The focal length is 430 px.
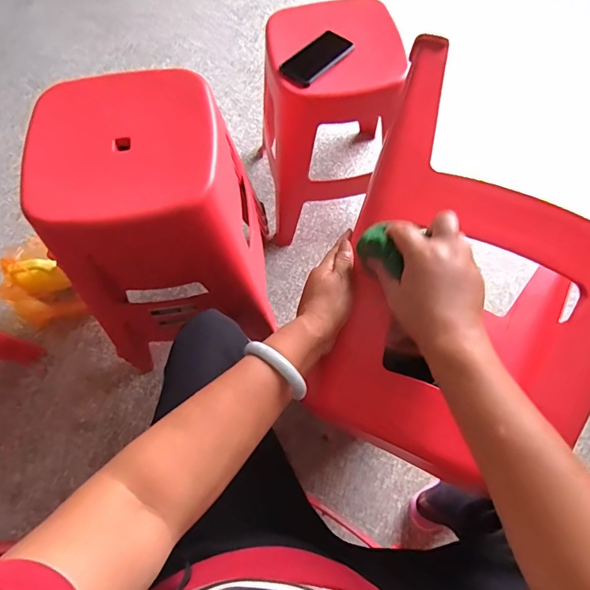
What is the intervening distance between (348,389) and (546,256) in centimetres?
25.9

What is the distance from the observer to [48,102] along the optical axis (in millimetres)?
650

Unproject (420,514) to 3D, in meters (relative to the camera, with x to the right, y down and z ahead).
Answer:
(0.264, 0.461, 0.909)

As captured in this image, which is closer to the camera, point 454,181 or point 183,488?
point 183,488

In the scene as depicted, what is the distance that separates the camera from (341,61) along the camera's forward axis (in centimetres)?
87.4

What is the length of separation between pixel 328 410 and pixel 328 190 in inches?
26.69

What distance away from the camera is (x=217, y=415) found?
14.36 inches

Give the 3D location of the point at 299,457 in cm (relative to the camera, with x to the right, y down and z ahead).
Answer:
(1.2, 39.5, 105.3)

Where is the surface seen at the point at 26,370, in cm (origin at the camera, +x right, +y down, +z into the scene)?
(-68.4, 19.2, 110.1)

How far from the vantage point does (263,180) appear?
1343 mm

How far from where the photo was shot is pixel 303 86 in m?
0.837

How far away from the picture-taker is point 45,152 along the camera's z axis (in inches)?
24.36

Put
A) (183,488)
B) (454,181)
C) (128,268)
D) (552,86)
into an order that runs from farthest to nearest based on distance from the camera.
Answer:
(552,86) → (128,268) → (454,181) → (183,488)

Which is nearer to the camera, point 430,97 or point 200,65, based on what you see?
point 430,97

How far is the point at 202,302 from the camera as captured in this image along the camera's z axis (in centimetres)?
80.6

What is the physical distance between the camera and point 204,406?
1.203 ft

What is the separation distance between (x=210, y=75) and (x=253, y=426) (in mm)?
1372

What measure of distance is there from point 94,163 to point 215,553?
0.529 meters

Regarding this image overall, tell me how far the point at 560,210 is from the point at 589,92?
1239 millimetres

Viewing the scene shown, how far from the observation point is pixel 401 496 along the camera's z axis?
3.224 feet

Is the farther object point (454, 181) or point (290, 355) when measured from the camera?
point (454, 181)

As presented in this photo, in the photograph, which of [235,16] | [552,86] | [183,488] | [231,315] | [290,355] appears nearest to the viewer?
[183,488]

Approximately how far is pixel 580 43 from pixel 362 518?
1.744 m
